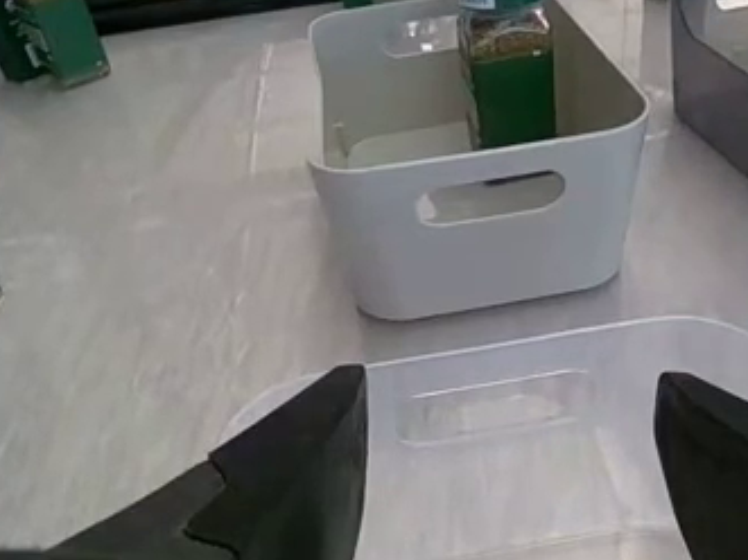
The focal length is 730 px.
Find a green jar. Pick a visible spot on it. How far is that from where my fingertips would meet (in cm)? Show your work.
Where the fingertips would meet: pixel (511, 395), depth ≈ 10.9 cm
Green jar: pixel (507, 35), depth ≈ 35.4 cm
Ahead = object depth − fingertip depth = 35.4 − 10.9 = 24.5 cm
Right of the fingertips ≈ 2.2 cm
Down from the fingertips ≈ -13.4 cm
Distance = √(ahead² + right² + down²) = √(24.5² + 2.2² + (-13.4)²) = 28.0 cm
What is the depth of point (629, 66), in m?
0.534
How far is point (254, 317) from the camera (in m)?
0.347
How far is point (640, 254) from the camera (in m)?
0.356
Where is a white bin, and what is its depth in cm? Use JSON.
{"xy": [455, 238], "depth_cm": 29.9}
